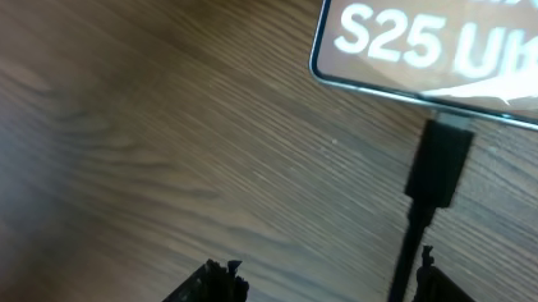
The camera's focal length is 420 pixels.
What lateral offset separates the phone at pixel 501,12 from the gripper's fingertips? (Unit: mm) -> 40 mm to the right
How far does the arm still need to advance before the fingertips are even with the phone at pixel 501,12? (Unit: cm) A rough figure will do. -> 3 cm
